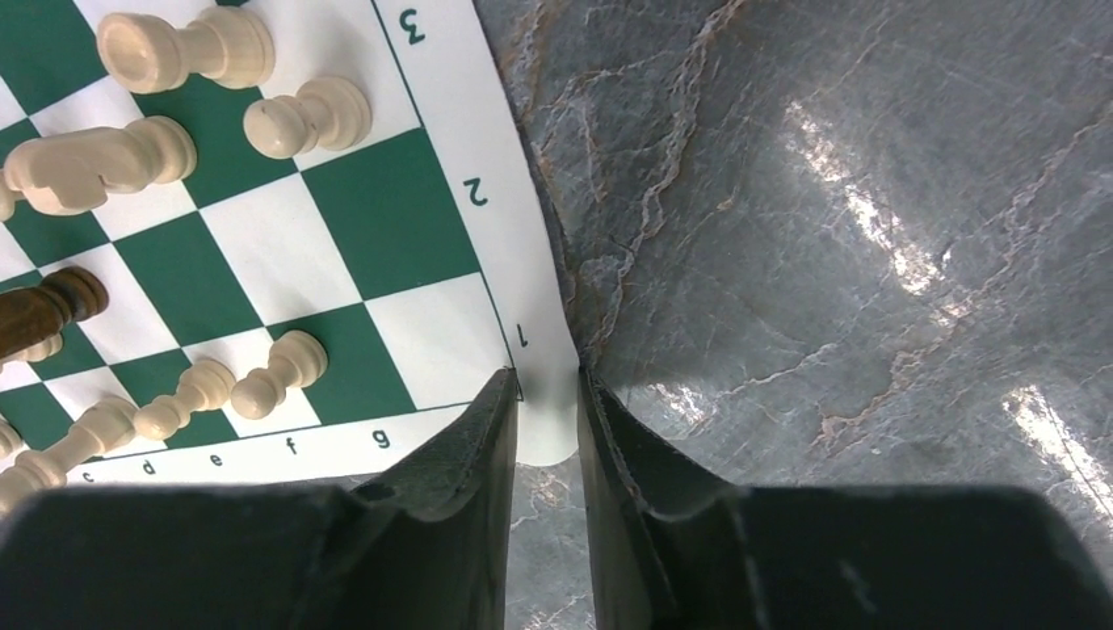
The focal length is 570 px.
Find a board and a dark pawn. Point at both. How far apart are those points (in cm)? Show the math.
Board: pixel (369, 246), depth ≈ 14.8 cm
Dark pawn: pixel (67, 298), depth ≈ 17.0 cm
Offset in the image plane ≈ 10.0 cm
Depth offset = 17.0 - 14.8 = 2.2 cm
Total distance = sqrt(offset in the image plane^2 + depth offset^2) = sqrt(10.0^2 + 2.2^2) = 10.2 cm
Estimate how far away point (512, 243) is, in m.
0.138
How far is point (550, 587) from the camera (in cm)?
19.4
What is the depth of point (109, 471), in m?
0.223
